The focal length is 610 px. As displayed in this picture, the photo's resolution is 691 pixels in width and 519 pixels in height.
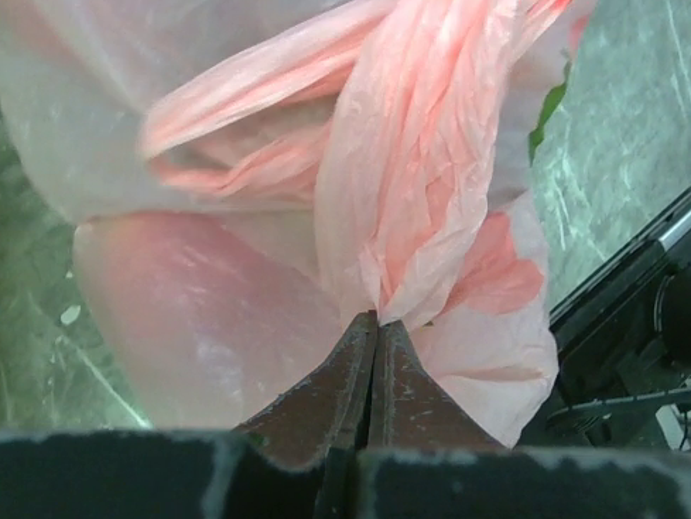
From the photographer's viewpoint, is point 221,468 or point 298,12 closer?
point 221,468

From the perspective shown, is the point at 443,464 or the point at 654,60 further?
the point at 654,60

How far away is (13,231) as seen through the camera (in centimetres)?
24.3

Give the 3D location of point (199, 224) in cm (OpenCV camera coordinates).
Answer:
(-5.6, -1.4, 24.8)

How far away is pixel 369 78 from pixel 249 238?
0.357ft

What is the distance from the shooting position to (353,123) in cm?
15.8

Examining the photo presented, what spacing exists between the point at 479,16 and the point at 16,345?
204mm

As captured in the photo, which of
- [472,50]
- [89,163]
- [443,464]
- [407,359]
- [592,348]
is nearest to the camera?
[443,464]

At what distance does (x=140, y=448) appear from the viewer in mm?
35

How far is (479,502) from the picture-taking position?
0.102 ft

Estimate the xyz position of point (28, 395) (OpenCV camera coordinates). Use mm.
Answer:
(-119, 51, 243)

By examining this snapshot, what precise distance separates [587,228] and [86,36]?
0.271 m

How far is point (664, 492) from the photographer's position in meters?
0.030

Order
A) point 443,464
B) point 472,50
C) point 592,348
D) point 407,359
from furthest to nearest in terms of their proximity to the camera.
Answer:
point 592,348, point 472,50, point 407,359, point 443,464

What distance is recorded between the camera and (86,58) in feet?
0.757

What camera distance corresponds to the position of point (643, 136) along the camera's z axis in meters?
0.368

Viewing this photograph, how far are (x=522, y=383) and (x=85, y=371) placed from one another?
0.170 meters

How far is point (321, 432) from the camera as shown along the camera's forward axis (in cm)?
7.9

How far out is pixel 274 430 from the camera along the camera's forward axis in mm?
79

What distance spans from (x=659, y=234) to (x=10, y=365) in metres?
0.349

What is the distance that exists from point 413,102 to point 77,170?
14.5 cm

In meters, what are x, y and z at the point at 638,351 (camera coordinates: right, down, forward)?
(0.174, 0.054, 0.345)

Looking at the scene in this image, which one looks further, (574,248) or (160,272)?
(574,248)
